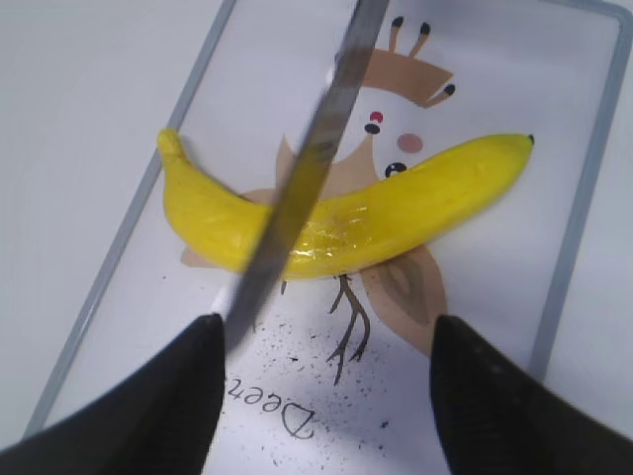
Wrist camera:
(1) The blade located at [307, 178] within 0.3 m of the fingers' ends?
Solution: Yes.
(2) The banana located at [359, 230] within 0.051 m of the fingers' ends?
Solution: No.
